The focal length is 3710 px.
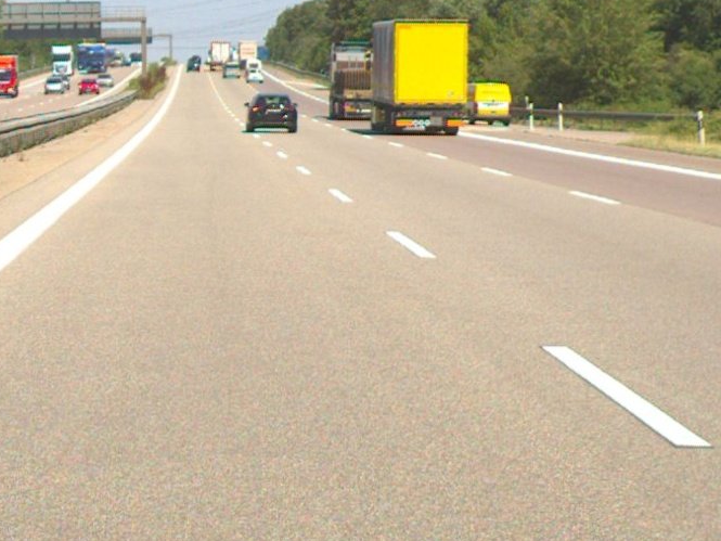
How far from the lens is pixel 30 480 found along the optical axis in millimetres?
14411

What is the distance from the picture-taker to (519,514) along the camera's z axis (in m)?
13.4

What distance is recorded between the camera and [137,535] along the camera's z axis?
12.6 meters

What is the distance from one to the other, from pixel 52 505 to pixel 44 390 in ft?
16.4

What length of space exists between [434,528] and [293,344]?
9.18m

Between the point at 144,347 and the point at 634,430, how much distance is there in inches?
209

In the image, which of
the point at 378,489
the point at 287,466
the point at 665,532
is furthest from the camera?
the point at 287,466

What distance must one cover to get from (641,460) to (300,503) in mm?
2208

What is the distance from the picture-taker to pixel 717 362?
816 inches

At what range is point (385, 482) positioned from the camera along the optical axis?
14482 millimetres

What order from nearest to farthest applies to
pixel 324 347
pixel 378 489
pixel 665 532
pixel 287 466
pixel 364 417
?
pixel 665 532
pixel 378 489
pixel 287 466
pixel 364 417
pixel 324 347

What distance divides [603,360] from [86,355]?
9.56 ft

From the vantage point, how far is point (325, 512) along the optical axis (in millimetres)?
13389

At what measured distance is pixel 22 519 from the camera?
513 inches

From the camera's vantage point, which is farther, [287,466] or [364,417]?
[364,417]

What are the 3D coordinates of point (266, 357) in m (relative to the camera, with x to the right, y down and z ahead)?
(-0.53, 0.49, 21.05)

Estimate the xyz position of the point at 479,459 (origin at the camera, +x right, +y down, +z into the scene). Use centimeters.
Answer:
(49, 77, 1525)

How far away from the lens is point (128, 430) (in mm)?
16340

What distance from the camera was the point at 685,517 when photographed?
43.7ft

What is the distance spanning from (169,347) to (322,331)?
6.60 ft

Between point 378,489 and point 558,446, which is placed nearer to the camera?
point 378,489

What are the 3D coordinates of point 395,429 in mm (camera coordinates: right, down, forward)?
(154, 701, 16469)
